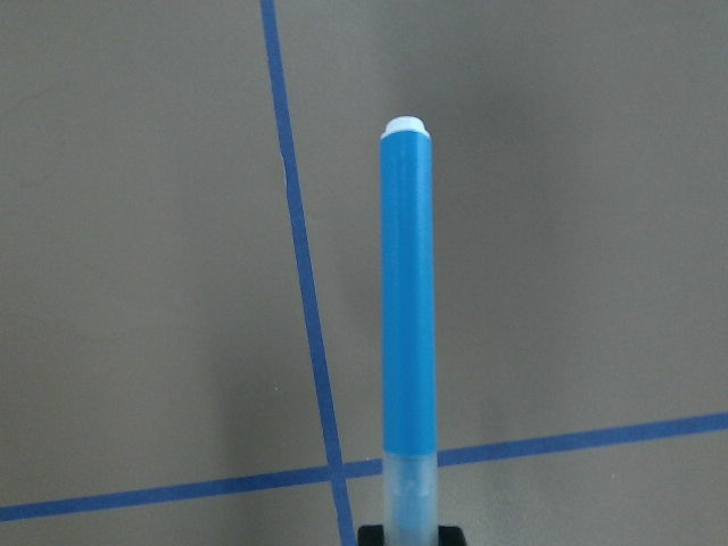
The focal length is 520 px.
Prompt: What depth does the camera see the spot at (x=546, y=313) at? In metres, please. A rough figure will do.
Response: about 0.34 meters

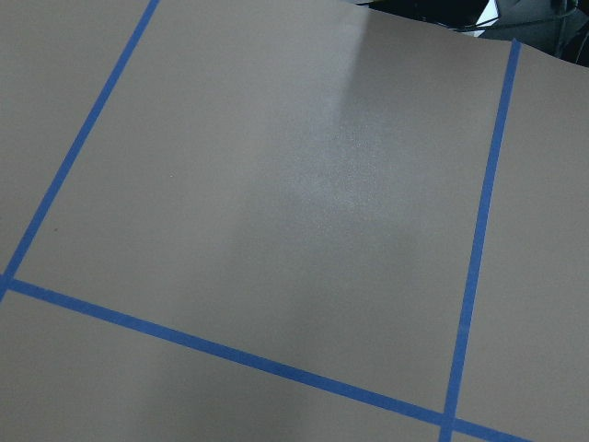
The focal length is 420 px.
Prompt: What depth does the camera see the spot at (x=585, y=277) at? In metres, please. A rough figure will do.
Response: about 0.40 meters

